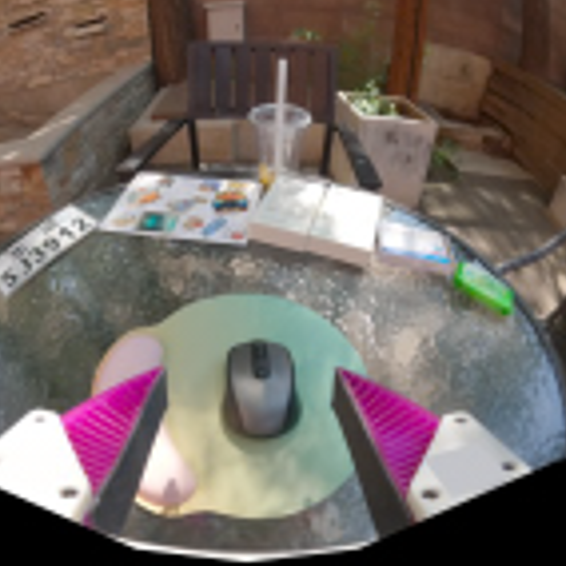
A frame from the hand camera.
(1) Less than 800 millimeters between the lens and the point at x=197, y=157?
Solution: Nope
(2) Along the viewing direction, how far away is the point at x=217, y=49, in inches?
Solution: Approximately 36.3 inches
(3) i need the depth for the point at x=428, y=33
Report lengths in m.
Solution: Approximately 2.422 meters
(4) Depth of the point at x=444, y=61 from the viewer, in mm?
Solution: Approximately 2554 millimeters
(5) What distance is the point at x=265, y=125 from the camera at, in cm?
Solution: Approximately 45.3 centimeters
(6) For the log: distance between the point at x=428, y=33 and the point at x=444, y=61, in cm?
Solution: Approximately 31.0 centimeters
